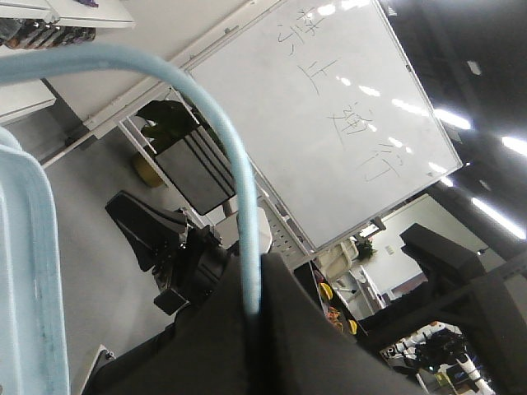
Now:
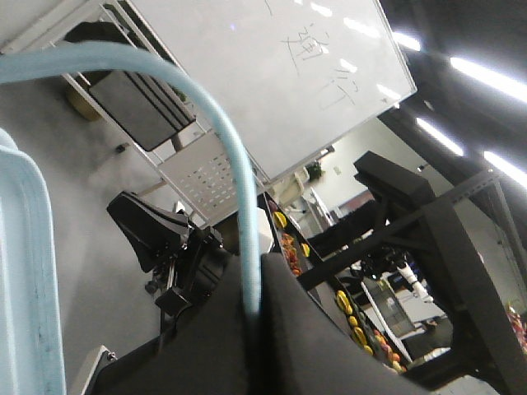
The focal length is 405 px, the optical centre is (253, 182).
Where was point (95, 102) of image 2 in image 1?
[160, 169]
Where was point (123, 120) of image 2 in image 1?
[180, 185]
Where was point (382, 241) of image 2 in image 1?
[430, 315]
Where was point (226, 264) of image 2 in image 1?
moved
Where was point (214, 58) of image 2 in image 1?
[265, 132]
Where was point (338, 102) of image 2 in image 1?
[384, 175]
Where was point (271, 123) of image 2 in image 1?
[317, 192]
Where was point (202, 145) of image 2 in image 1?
hidden
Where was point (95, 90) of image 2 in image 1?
[161, 158]
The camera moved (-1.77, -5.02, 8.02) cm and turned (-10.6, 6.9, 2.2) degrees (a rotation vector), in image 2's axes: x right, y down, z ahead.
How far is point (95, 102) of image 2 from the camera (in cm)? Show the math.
Match in image 1: (160, 169)
Lens distortion: small
With the camera's turn undone = (160, 169) rotated by (10.6, -6.9, -2.2) degrees = (102, 96)
Parallax in x = 102 - 95 = 7 px, too small to triangulate
Depth ~ 183.5 cm
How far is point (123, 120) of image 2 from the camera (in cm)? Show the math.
Match in image 1: (180, 185)
Lens distortion: small
With the camera's turn undone = (180, 185) rotated by (10.6, -6.9, -2.2) degrees = (125, 112)
Parallax in y = 112 - 120 = -8 px, too small to triangulate
Depth ~ 189.1 cm
